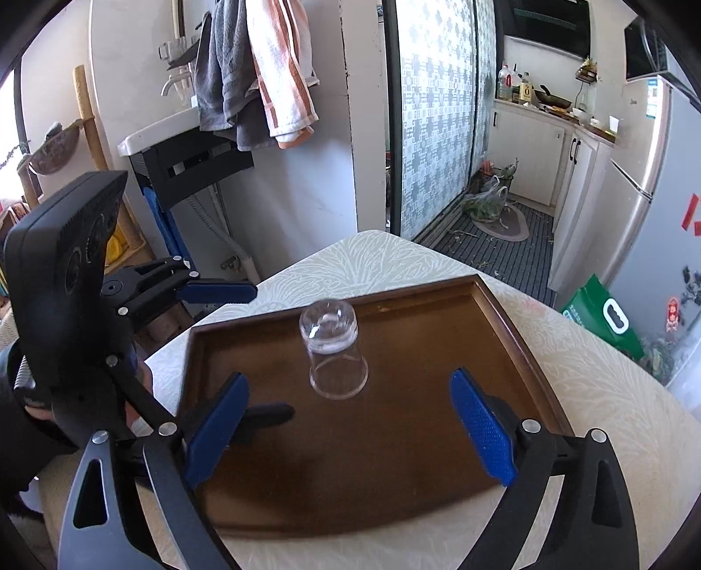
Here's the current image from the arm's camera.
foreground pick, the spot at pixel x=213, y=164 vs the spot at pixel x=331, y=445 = spot at pixel x=331, y=445
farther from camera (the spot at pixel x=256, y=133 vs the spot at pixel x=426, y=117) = spot at pixel x=426, y=117
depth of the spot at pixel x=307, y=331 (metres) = 0.154
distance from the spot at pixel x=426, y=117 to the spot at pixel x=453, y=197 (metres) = 0.649
